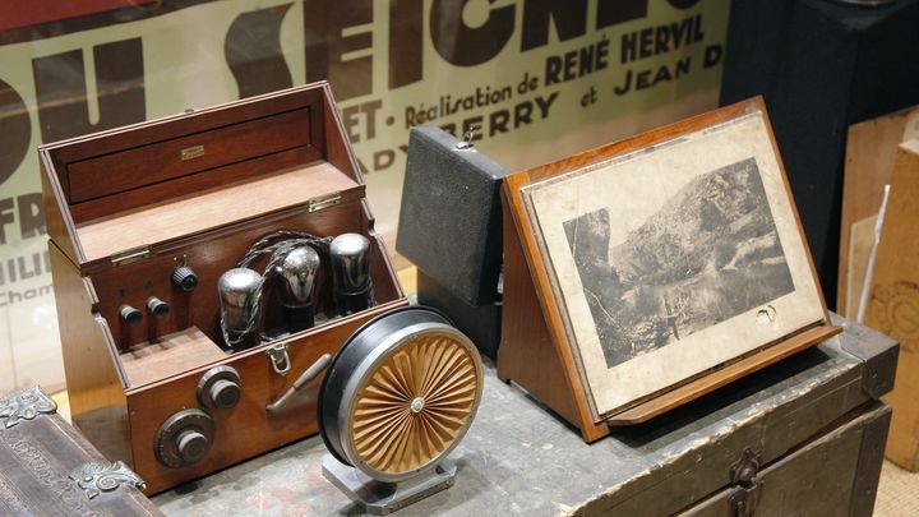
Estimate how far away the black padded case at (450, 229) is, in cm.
222.3
